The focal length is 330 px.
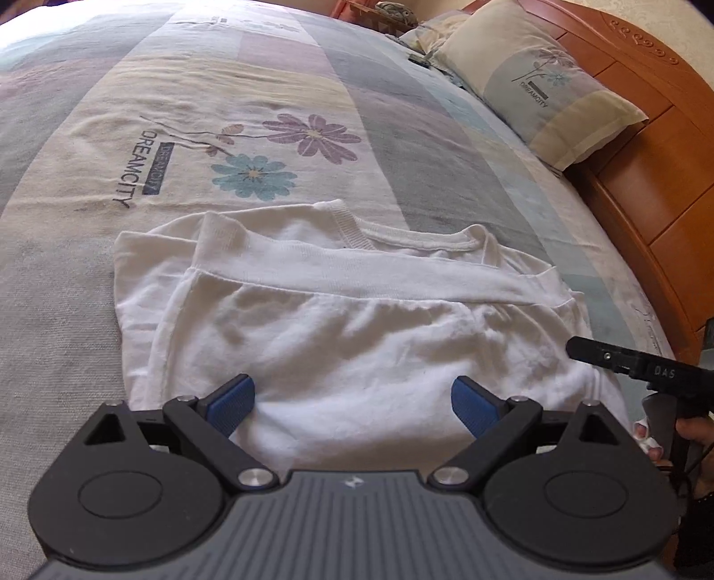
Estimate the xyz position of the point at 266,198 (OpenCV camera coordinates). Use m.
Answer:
(-0.068, -0.081, 0.246)

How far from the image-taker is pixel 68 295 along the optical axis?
136 mm

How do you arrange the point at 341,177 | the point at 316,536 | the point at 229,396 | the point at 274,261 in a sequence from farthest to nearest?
the point at 341,177
the point at 274,261
the point at 229,396
the point at 316,536

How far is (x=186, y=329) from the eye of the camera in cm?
14.5

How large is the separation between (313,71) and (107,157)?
378 mm

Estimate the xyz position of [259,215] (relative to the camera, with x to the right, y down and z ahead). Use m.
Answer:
(-0.065, -0.060, 0.219)

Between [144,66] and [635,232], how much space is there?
107.2 cm

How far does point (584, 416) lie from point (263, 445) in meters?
0.126

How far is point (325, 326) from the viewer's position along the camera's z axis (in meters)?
0.180

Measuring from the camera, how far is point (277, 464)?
132 millimetres

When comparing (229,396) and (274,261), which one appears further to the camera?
(274,261)

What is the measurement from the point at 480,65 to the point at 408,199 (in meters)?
0.825

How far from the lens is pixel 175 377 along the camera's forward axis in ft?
0.431

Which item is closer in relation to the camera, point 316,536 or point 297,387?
point 316,536

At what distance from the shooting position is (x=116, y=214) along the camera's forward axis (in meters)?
0.177

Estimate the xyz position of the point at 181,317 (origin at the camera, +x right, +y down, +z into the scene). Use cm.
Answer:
(-8.2, 0.8, 14.5)

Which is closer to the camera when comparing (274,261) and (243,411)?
(243,411)

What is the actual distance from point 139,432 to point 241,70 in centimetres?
47.0

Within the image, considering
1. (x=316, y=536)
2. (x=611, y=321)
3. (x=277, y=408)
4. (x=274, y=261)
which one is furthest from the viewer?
(x=611, y=321)

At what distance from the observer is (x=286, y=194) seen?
0.840ft

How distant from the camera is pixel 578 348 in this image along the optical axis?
0.266 m

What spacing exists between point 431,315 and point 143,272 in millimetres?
180

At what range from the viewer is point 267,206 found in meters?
0.240
